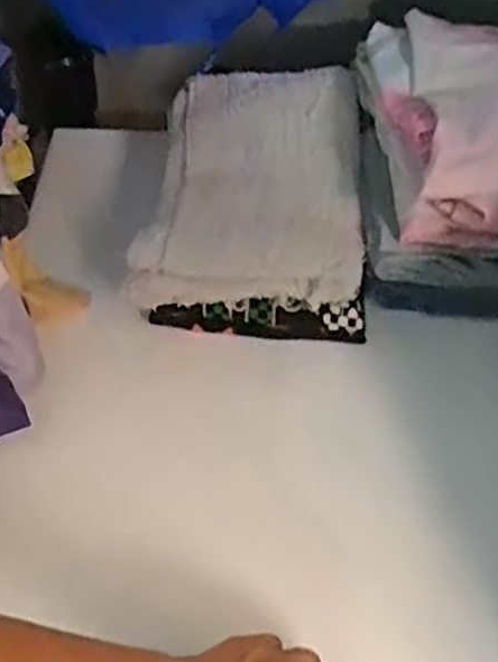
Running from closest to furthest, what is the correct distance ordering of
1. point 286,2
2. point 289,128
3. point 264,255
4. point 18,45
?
point 264,255 → point 289,128 → point 286,2 → point 18,45

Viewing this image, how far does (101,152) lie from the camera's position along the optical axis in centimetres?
87.7

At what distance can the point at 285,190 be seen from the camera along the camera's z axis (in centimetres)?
70.6

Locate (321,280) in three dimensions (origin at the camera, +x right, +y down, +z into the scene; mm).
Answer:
(61, -44, 656)

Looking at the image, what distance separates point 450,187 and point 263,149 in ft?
0.612

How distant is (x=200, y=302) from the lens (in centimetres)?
67.5

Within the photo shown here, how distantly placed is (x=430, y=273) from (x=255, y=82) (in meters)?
0.284

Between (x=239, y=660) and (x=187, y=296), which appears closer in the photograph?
(x=239, y=660)

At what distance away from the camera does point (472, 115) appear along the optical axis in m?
0.663

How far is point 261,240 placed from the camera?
675mm

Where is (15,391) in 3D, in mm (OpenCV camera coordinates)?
(-186, 48, 605)

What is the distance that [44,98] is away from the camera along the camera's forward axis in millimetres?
1023

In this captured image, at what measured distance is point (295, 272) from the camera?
25.78 inches

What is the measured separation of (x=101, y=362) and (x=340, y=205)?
0.268 meters

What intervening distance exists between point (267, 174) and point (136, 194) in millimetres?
223

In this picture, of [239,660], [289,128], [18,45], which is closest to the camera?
[239,660]

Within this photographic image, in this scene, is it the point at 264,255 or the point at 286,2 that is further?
the point at 286,2

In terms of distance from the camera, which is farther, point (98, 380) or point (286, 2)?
point (286, 2)

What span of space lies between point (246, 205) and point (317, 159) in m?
0.096

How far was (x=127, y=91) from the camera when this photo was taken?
1.096 meters

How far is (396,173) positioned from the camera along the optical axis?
2.256 feet

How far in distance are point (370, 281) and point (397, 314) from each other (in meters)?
0.042

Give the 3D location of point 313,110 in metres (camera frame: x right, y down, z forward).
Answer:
(0.066, -0.225, 0.768)
